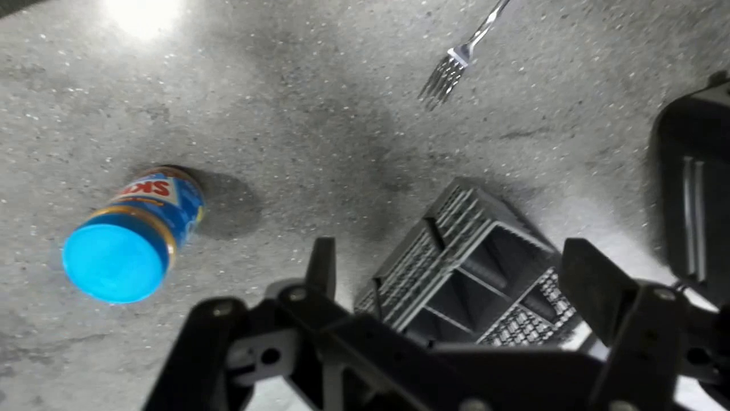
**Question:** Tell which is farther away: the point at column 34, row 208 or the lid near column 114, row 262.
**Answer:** the point at column 34, row 208

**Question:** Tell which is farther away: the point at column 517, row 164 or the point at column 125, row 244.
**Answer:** the point at column 517, row 164

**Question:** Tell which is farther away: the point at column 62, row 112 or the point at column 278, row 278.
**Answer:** the point at column 278, row 278

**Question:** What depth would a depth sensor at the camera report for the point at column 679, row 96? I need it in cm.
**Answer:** about 44.1 cm

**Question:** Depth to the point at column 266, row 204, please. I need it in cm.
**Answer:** about 45.3 cm

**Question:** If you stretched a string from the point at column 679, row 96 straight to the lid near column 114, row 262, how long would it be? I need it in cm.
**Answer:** about 55.8 cm

